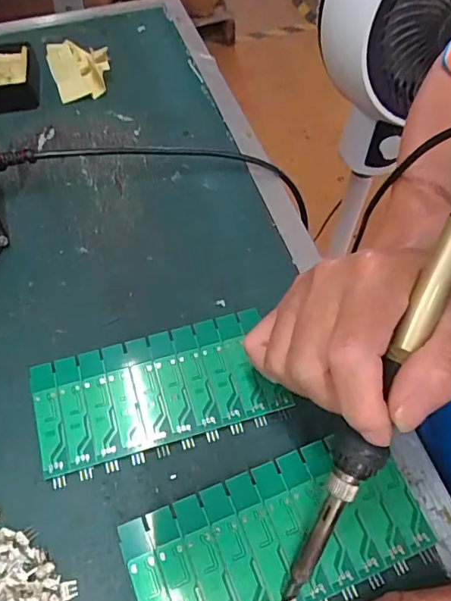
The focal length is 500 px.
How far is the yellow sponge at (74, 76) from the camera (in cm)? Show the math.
Edges: (68, 39), (68, 104)
True span: about 6.0 cm
Span in pixels = 104 - 39 = 65 px
Depth = focal length * true span / span in pixels = 500 * 6.0 / 65 = 46.2 cm
